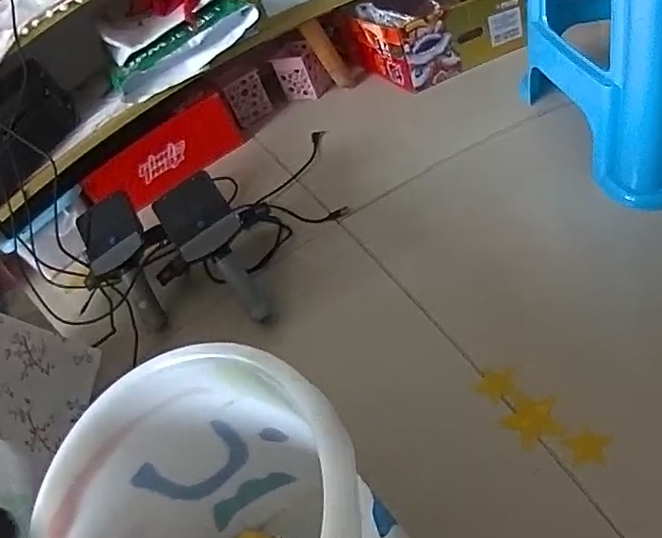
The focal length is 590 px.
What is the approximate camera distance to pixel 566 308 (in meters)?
0.612

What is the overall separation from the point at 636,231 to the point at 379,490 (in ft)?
1.454

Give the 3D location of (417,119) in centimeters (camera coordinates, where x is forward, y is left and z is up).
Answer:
(95.4, -13.3, 25.4)

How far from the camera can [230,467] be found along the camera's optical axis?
363 mm

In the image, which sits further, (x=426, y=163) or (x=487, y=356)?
(x=426, y=163)

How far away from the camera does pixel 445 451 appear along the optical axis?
541 mm

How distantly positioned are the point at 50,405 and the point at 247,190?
1.705 feet

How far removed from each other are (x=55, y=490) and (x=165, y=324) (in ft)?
1.724

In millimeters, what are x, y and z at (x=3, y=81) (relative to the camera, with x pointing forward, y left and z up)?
(790, 505, 331)

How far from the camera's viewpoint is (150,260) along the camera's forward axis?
0.815 metres

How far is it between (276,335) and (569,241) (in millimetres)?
375

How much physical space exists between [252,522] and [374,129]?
723 millimetres

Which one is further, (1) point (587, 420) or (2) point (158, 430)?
(1) point (587, 420)

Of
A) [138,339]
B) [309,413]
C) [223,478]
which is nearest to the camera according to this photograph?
[309,413]

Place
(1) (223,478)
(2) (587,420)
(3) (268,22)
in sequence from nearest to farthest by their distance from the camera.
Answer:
(1) (223,478), (2) (587,420), (3) (268,22)

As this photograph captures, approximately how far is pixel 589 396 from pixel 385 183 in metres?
0.447

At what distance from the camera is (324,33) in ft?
3.316

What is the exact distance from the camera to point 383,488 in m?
0.536

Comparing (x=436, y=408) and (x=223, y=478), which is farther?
(x=436, y=408)

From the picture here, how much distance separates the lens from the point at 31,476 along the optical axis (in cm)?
42.7

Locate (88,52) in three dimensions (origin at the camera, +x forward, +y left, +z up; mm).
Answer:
(961, 438, 420)

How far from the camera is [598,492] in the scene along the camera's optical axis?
0.461 meters

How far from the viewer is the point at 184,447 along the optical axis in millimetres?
337
